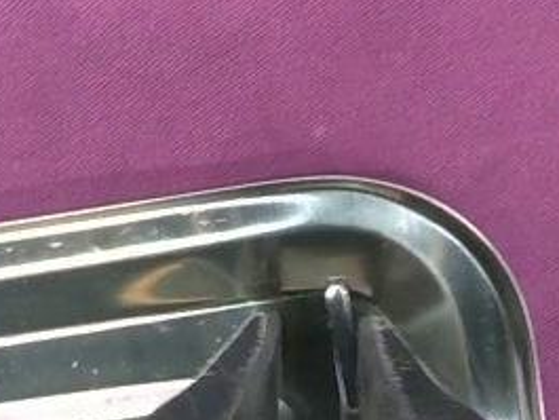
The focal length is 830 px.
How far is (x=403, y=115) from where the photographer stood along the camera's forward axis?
14.4 cm

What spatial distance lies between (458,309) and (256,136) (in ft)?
0.151

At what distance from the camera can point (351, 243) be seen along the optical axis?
142 millimetres

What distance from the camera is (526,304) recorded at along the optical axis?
0.475ft

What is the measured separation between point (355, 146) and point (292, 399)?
47 mm

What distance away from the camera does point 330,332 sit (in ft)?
0.478

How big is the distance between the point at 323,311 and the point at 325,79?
0.040 meters

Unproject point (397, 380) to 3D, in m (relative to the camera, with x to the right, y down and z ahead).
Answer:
(0.015, 0.022, 0.106)

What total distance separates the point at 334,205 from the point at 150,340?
41 mm

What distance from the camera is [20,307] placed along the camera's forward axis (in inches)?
5.93

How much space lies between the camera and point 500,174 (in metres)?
0.143

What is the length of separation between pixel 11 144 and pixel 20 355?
0.124 ft

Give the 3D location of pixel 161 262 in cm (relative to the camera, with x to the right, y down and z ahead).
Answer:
(-2.1, 0.9, 14.7)

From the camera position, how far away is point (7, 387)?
0.152 metres

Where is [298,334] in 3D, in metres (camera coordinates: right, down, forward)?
(0.004, 0.022, 0.147)

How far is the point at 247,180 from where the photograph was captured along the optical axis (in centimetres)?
14.7

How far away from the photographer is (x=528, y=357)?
14.3 cm

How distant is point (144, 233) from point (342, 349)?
0.132 feet
